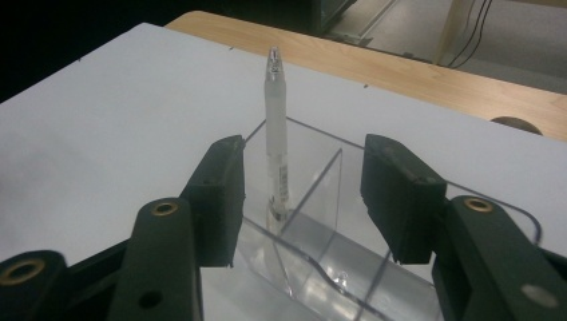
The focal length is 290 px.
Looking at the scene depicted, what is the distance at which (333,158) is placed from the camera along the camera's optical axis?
0.478 feet

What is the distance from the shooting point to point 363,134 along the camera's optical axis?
0.286m

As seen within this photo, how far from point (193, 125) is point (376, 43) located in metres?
1.543

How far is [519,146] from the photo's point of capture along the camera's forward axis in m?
0.257

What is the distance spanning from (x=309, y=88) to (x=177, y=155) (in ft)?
0.540

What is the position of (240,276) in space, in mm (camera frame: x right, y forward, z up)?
(-31, 208, -83)

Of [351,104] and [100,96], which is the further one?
[100,96]

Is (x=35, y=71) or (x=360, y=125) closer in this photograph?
(x=360, y=125)

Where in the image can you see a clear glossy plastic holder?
[321,268]

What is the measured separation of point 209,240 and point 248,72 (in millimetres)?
319

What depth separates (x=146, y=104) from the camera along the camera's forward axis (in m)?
0.348

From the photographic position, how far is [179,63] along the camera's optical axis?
40.0cm

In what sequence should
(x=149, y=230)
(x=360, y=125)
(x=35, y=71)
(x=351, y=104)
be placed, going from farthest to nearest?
1. (x=35, y=71)
2. (x=351, y=104)
3. (x=360, y=125)
4. (x=149, y=230)

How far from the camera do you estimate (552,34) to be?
1.493m

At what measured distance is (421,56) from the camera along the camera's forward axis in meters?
1.482

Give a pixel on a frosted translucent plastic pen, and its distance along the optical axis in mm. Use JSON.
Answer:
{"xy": [277, 142], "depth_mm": 155}

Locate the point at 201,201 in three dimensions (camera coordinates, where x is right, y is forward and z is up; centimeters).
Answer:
(-2.1, 7.6, -1.1)

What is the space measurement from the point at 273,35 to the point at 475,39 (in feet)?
4.847

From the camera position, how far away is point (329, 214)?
0.609ft
